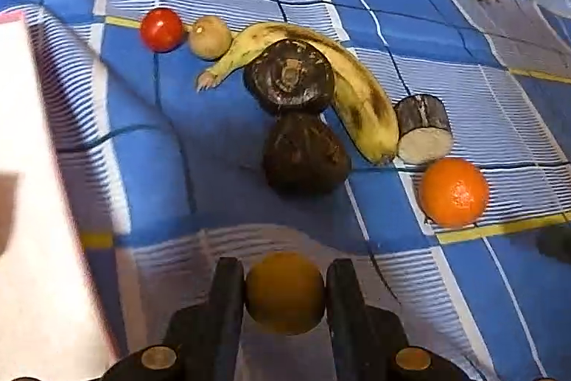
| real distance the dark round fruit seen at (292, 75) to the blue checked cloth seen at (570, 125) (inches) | 11.3 |
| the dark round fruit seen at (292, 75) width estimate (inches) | 1.8 |
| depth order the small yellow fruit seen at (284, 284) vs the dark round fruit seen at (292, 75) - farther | dark round fruit |
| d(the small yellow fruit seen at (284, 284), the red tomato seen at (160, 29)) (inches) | 7.1 |
